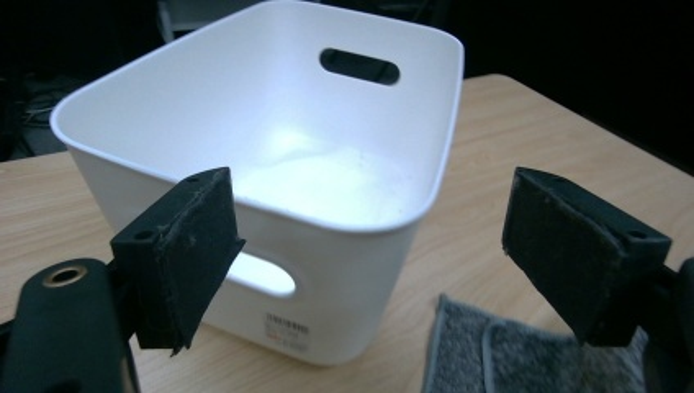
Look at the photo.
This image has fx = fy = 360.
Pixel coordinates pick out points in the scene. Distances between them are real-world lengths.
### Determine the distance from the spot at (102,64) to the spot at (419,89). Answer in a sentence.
A straight line from the spot at (102,64) to the spot at (419,89) would be 169.9 centimeters long.

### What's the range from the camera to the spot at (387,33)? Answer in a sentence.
The spot at (387,33) sits 36.0 centimeters from the camera.

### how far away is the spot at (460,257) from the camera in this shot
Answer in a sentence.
The spot at (460,257) has a depth from the camera of 31.7 centimeters.

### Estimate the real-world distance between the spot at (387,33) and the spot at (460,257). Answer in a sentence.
The distance separating the spot at (387,33) and the spot at (460,257) is roughly 23.3 centimeters.

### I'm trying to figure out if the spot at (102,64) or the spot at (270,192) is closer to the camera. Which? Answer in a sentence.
Between the spot at (270,192) and the spot at (102,64), the nearer to the camera turns out to be the spot at (270,192).

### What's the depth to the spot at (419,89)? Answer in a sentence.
As far as I can tell, the spot at (419,89) is 36.7 centimeters from the camera.

